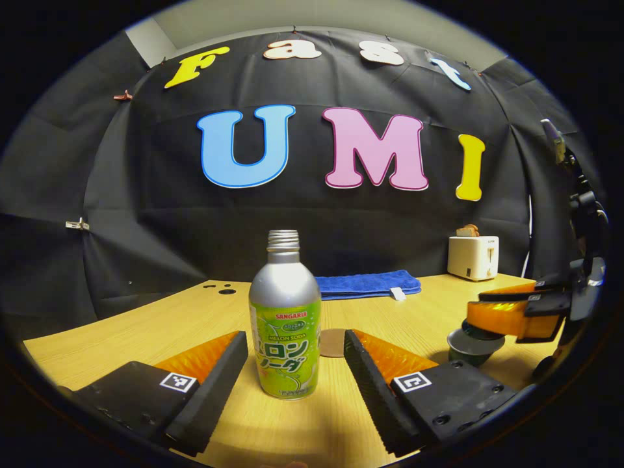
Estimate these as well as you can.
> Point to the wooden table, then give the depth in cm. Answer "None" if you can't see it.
(x=153, y=329), 28.6 cm
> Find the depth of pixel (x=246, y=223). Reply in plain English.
63.8 cm or so.
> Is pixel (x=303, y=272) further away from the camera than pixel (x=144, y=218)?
Nope.
